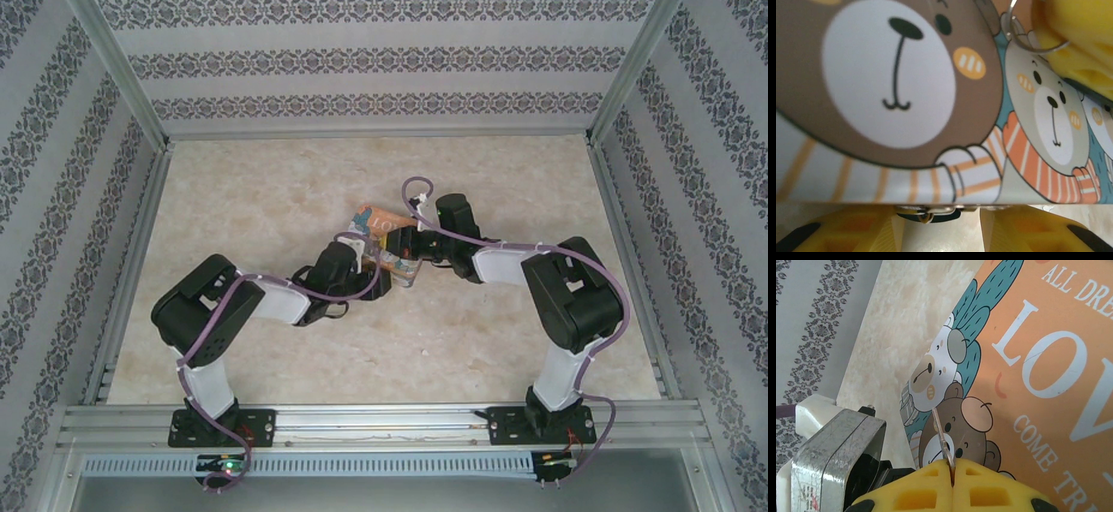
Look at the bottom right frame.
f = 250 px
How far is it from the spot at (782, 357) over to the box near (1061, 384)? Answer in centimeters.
Best guess: 66.3 cm.

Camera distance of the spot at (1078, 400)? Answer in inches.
2.9 in from the camera.

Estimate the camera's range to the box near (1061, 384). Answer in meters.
The camera is 0.080 m from the box near (1061, 384).

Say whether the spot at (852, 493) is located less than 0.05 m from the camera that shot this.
Nope.

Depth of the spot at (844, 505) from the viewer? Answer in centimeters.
It's about 10.3 cm away.

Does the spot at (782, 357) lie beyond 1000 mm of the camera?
Nope.

